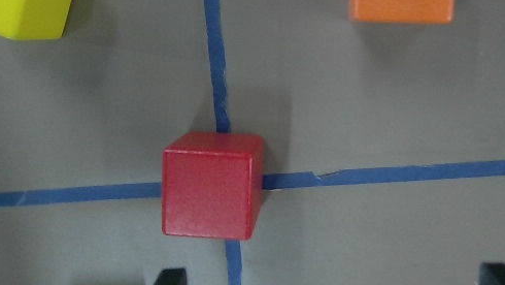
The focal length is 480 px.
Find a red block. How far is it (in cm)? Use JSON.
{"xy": [211, 169], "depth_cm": 25.8}
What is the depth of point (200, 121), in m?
0.30
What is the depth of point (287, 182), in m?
0.31
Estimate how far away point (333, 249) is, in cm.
31.2
